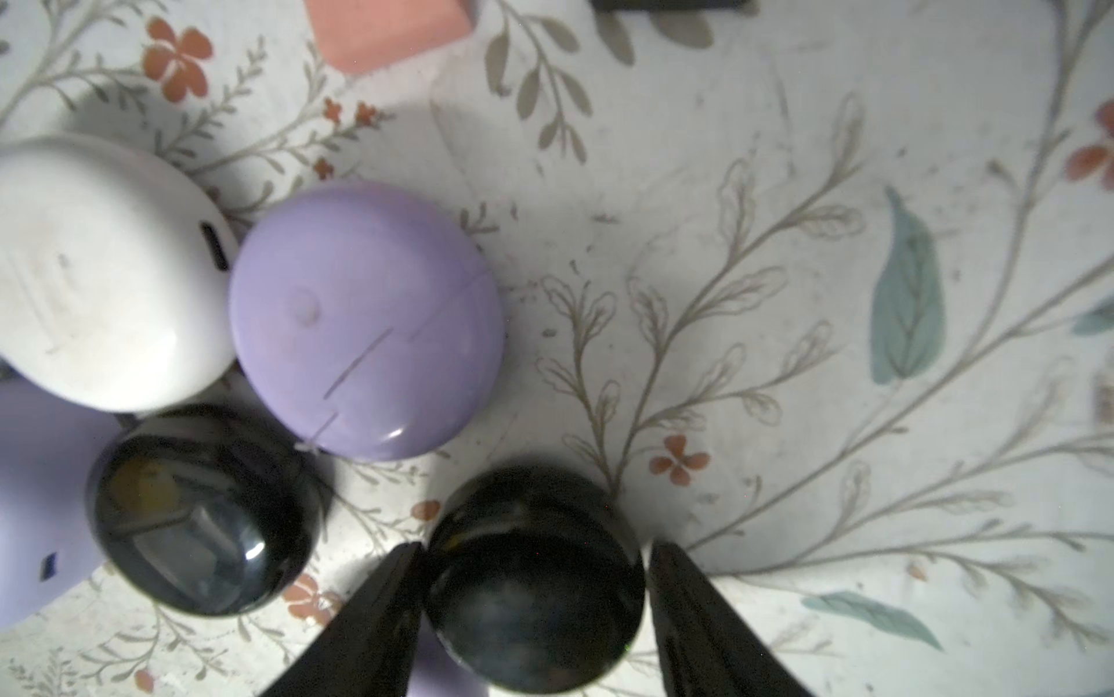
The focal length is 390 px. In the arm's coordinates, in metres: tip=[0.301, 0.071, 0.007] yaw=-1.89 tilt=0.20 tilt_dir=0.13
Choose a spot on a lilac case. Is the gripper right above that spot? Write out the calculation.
Lilac case: pixel (368, 319)
Going straight down, the gripper lands at: (543, 564)
Error right in the image ≈ -0.027 m
Error up in the image ≈ 0.060 m
Image right, in the arm's axes = (cos(yaw), sin(yaw)) = (cos(-1.89), sin(-1.89)) = (-0.314, -0.949)
Image up, in the arm's axes = (-sin(yaw), cos(yaw)) = (0.949, -0.314)
Move = error right · image right + error up · image up = -0.027 · (-0.314, -0.949) + 0.060 · (0.949, -0.314) = (0.065, 0.007) m
Target = tip + move = (0.301, 0.071) + (0.065, 0.007) = (0.366, 0.078) m
Length of the move = √(0.065² + 0.007²) = 0.065 m
Lined up (within 0.02 m)? 0.065 ≥ 0.02, so no
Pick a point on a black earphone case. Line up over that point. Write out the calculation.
Black earphone case: pixel (534, 596)
Going straight down, the gripper lands at: (543, 564)
Error right in the image ≈ 0.000 m
Error up in the image ≈ 0.009 m, ignoring height (the point only appears below the landing spot because of the viewpoint)
Image right, in the arm's axes = (cos(yaw), sin(yaw)) = (cos(-1.89), sin(-1.89)) = (-0.314, -0.949)
Image up, in the arm's axes = (-sin(yaw), cos(yaw)) = (0.949, -0.314)
Move = error right · image right + error up · image up = 0.000 · (-0.314, -0.949) + 0.009 · (0.949, -0.314) = (0.009, -0.003) m
Target = tip + move = (0.301, 0.071) + (0.009, -0.003) = (0.310, 0.068) m
Length of the move = √(0.009² + (-0.003)²) = 0.009 m
Lined up before moving (within 0.02 m)? 0.009 < 0.02, so yes
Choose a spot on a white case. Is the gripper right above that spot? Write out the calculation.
White case: pixel (101, 270)
Going straight down, the gripper lands at: (543, 564)
Error right in the image ≈ -0.075 m
Error up in the image ≈ 0.067 m
Image right, in the arm's axes = (cos(yaw), sin(yaw)) = (cos(-1.89), sin(-1.89)) = (-0.314, -0.949)
Image up, in the arm's axes = (-sin(yaw), cos(yaw)) = (0.949, -0.314)
Move = error right · image right + error up · image up = -0.075 · (-0.314, -0.949) + 0.067 · (0.949, -0.314) = (0.087, 0.050) m
Target = tip + move = (0.301, 0.071) + (0.087, 0.050) = (0.388, 0.121) m
Length of the move = √(0.087² + 0.050²) = 0.100 m
Lined up (within 0.02 m)? 0.100 ≥ 0.02, so no
